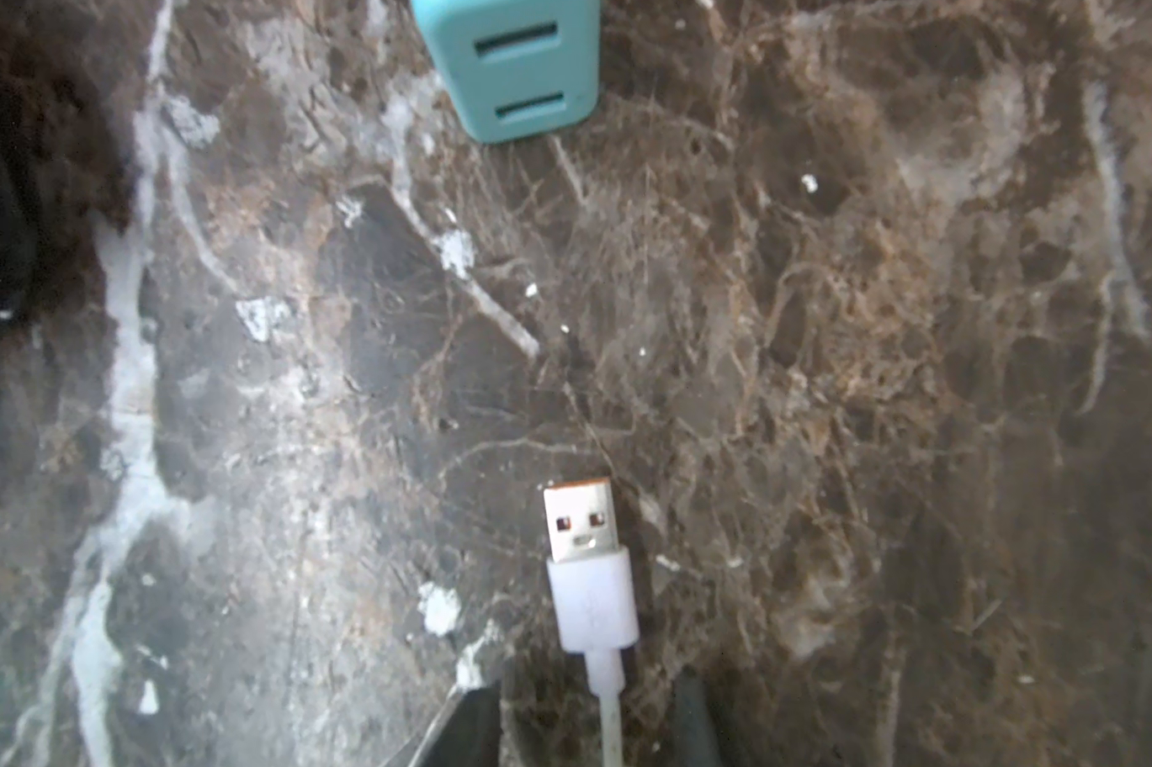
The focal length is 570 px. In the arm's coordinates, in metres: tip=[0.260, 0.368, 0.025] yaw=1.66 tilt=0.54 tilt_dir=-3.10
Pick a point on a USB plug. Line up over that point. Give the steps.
USB plug: at (586, 559)
Where the gripper would land: (590, 696)
Gap right in the picture ~ -0.001 m
Gap up in the picture ~ 0.023 m
Picture right, in the arm's axes = (cos(yaw), sin(yaw)) = (cos(1.66), sin(1.66)) = (-0.089, 0.996)
Picture up, in the arm's axes = (-sin(yaw), cos(yaw)) = (-0.996, -0.089)
Move = gap right * picture right + gap up * picture up = -0.001 * (-0.089, 0.996) + 0.023 * (-0.996, -0.089) = (-0.023, -0.003) m
Goal = tip + move = (0.260, 0.368) + (-0.023, -0.003) = (0.237, 0.365) m
Distance to move = sqrt((-0.023)**2 + (-0.003)**2) = 0.023 m
Lined up already (within 0.02 m)? 0.023 >= 0.02, so no
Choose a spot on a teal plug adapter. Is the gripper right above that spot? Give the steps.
Teal plug adapter: at (506, 8)
Where the gripper would land: (590, 696)
Gap right in the picture ~ -0.012 m
Gap up in the picture ~ 0.097 m
Picture right, in the arm's axes = (cos(yaw), sin(yaw)) = (cos(1.66), sin(1.66)) = (-0.089, 0.996)
Picture up, in the arm's axes = (-sin(yaw), cos(yaw)) = (-0.996, -0.089)
Move = gap right * picture right + gap up * picture up = -0.012 * (-0.089, 0.996) + 0.097 * (-0.996, -0.089) = (-0.096, -0.021) m
Goal = tip + move = (0.260, 0.368) + (-0.096, -0.021) = (0.164, 0.347) m
Distance to move = sqrt((-0.096)**2 + (-0.021)**2) = 0.098 m
Lined up (within 0.02 m)? 0.098 >= 0.02, so no
